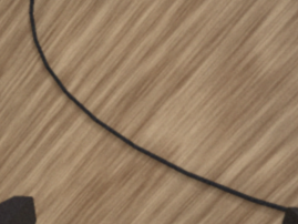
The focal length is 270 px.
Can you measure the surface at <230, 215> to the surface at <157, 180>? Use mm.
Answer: 48 mm.
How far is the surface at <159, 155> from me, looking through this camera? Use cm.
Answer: 16.9 cm.
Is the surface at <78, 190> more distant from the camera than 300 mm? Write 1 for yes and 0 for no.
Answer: 0
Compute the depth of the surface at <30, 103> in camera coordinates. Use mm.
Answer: 201 mm.
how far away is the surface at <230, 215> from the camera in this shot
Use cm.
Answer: 15.0 cm.
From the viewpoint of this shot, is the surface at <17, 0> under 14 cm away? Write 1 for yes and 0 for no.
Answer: 0
